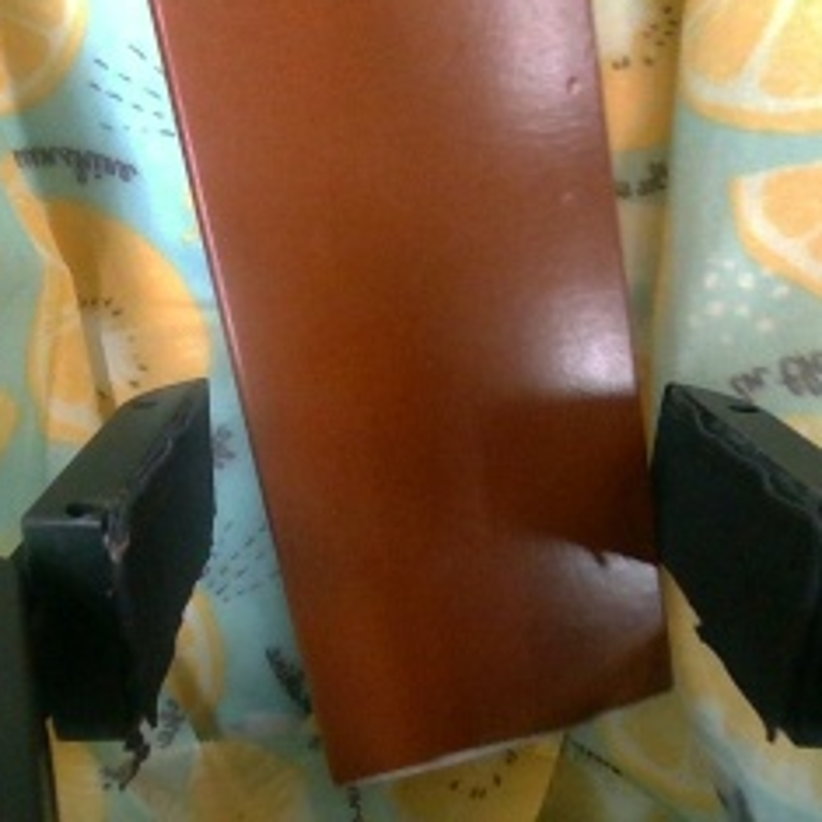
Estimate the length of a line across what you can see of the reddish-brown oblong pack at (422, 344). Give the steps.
Physical span ≈ 4.5 cm
Edges: (243, 384), (626, 299)
Span in pixels = √((626 - 243)² + (384 - 299)²) = 392 px
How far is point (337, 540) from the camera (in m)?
0.08
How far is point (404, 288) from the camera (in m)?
0.08
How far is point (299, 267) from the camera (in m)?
0.08
